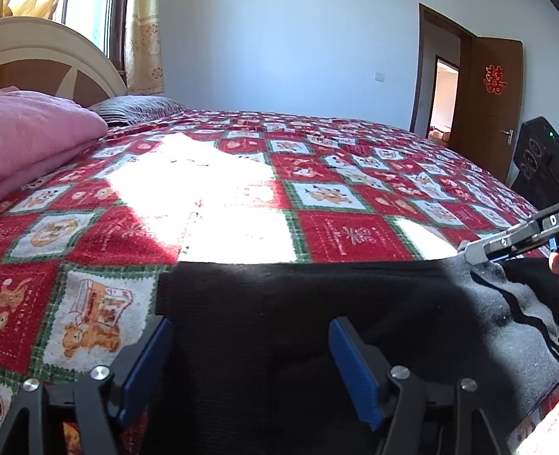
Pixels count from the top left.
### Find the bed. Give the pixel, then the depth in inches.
x=342, y=234, 8 in

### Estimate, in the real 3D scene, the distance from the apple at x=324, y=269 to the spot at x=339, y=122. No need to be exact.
I don't see an apple.

